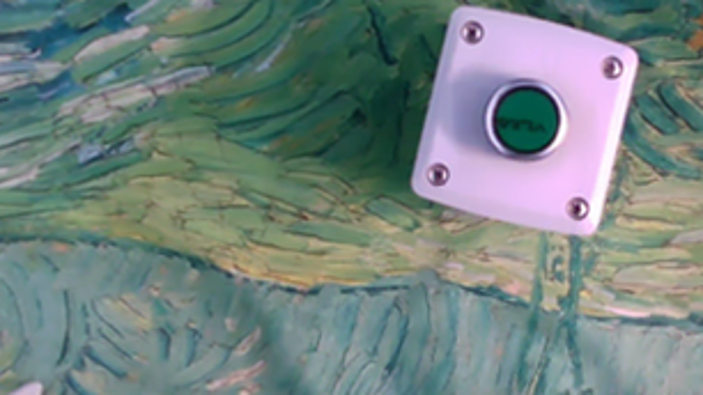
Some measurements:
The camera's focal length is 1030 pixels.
Operator: Please report the distance between the lens and the spot at pixel (49, 331). In centimetres, please.
Robot: The camera is separated from the spot at pixel (49, 331) by 46.8 cm.
Operator: Please report the distance between the lens and the spot at pixel (676, 35). In centimetres, please.
Robot: The camera is separated from the spot at pixel (676, 35) by 43.1 cm.
Operator: Please report the distance between the lens and the spot at pixel (315, 272). In centimetres, please.
Robot: The camera is separated from the spot at pixel (315, 272) by 45.2 cm.
Operator: Please report the distance between the lens and the spot at pixel (258, 226). In centimetres, please.
Robot: The camera is separated from the spot at pixel (258, 226) by 45.3 cm.
Operator: Please report the distance between the lens and the spot at pixel (308, 228). In centimetres, please.
Robot: The camera is separated from the spot at pixel (308, 228) by 45.3 cm.
